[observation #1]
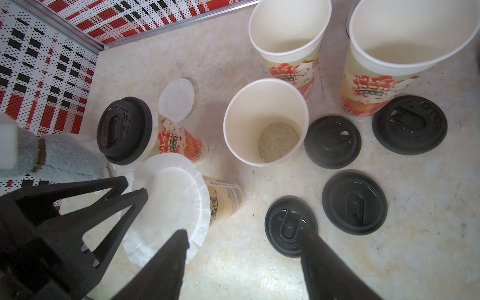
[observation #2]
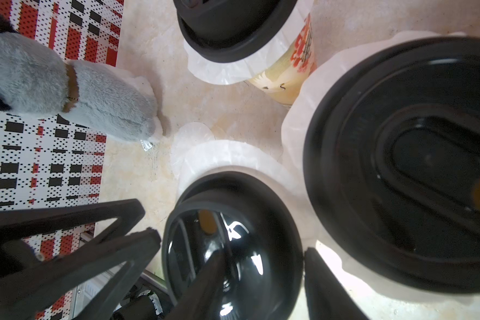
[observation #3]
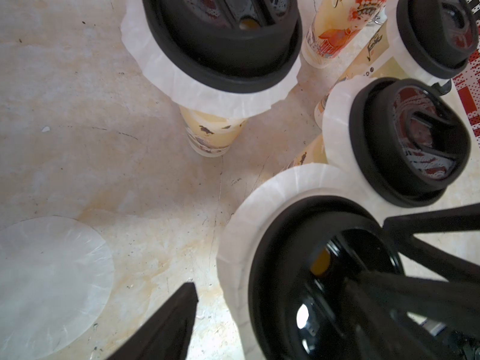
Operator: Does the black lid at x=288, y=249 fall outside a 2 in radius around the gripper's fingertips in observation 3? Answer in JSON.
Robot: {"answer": false}
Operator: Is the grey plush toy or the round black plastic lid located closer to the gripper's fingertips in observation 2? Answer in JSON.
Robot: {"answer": "round black plastic lid"}
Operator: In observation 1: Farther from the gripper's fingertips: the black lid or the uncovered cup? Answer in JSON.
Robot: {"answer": "black lid"}
